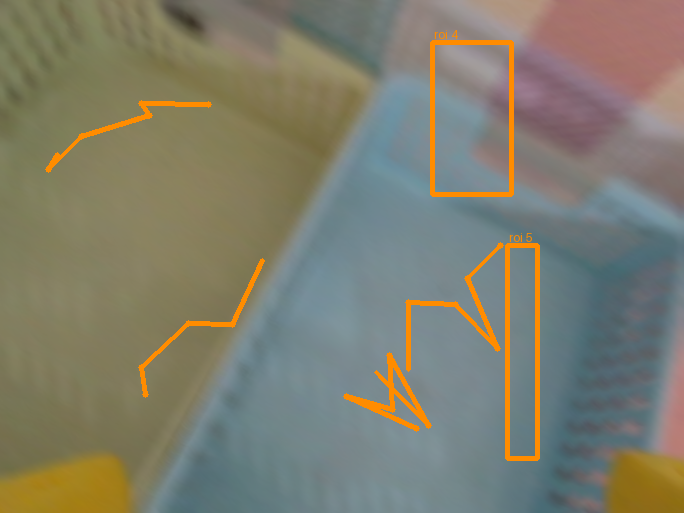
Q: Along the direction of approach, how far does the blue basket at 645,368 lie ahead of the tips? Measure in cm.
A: 16.1 centimetres
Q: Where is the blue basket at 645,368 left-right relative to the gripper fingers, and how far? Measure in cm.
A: right by 16.2 centimetres
